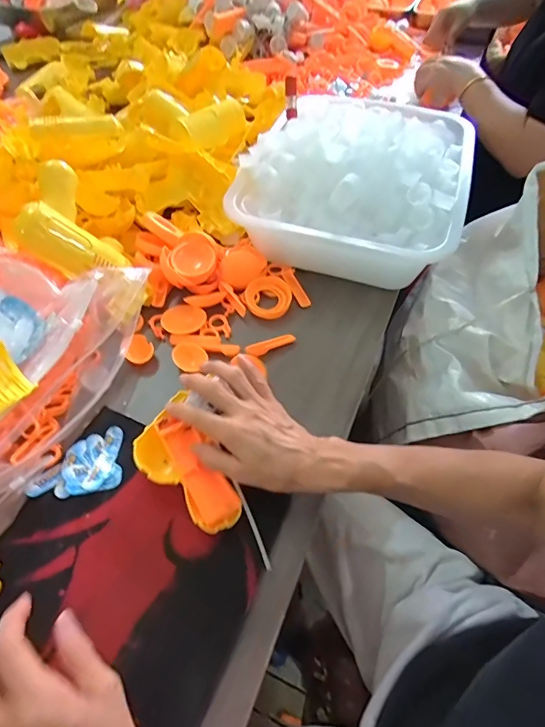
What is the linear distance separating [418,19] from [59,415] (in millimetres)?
1301

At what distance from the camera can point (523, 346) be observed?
1.748 ft

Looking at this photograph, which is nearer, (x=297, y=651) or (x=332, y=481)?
(x=332, y=481)

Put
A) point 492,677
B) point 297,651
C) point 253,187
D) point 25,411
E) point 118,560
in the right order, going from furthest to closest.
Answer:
point 297,651 > point 253,187 > point 25,411 > point 118,560 > point 492,677

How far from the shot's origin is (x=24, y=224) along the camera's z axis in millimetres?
457

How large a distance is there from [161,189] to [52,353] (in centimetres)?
32.5

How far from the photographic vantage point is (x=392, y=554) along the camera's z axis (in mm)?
477

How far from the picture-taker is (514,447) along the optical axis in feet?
1.574

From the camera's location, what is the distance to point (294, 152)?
0.559 metres

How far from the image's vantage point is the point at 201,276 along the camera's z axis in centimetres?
53.8

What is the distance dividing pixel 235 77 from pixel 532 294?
628 millimetres

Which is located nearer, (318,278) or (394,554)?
(394,554)

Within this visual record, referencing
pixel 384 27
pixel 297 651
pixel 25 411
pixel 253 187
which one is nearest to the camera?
pixel 25 411

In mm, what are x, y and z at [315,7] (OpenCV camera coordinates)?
(98, -803, 951)

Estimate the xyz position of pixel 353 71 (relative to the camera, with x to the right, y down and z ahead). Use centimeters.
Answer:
(17.7, -63.9, 92.1)

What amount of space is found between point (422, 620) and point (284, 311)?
0.370 metres

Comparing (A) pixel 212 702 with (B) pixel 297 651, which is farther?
(B) pixel 297 651

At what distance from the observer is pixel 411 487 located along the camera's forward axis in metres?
0.361

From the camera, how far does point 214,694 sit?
1.065 ft

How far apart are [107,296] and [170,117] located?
33.7cm

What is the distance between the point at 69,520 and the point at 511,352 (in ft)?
1.807

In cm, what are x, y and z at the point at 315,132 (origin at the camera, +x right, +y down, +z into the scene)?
(5.8, -31.3, 57.2)

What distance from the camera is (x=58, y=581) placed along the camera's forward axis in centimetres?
36.3
